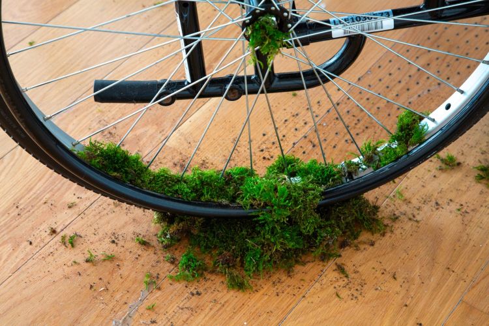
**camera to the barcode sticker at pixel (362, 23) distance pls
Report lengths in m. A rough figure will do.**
0.93

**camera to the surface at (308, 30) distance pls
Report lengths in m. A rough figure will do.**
0.93

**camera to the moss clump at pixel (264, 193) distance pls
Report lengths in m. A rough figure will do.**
0.97

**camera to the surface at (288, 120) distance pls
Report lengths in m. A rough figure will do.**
1.11

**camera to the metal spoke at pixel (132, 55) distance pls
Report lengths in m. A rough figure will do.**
0.89

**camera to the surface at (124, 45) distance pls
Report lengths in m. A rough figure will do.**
1.18

